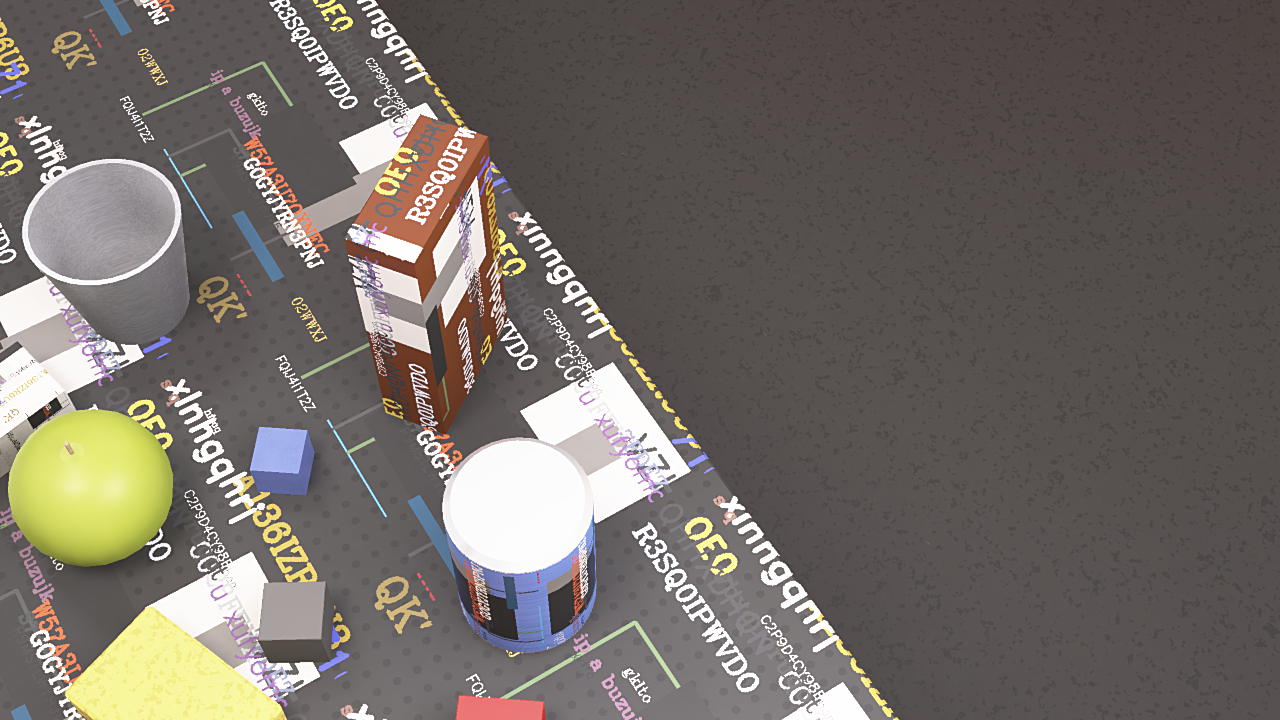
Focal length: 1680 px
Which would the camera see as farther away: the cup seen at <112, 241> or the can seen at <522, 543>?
The cup.
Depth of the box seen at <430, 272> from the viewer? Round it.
Close to 33 in.
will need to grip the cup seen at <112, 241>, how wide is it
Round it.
Probably around 4 in.
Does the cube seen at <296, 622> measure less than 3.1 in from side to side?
Yes.
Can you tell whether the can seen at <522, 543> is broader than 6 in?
No.
